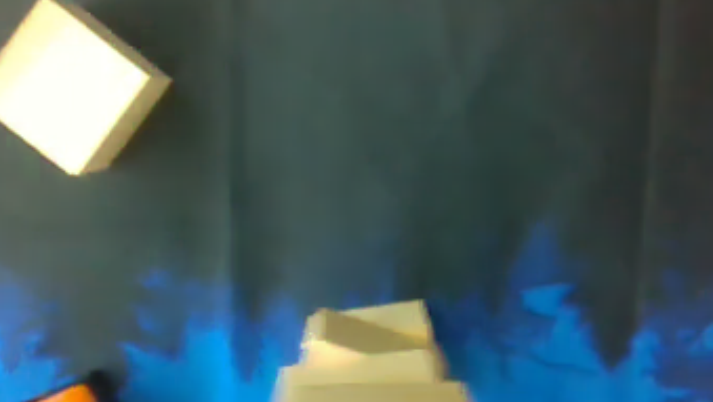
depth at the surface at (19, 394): 476 millimetres
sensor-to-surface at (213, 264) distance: 468 millimetres
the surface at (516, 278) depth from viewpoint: 474 millimetres
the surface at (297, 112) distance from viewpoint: 459 millimetres
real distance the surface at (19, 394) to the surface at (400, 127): 236 millimetres
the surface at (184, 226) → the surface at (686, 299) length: 249 millimetres
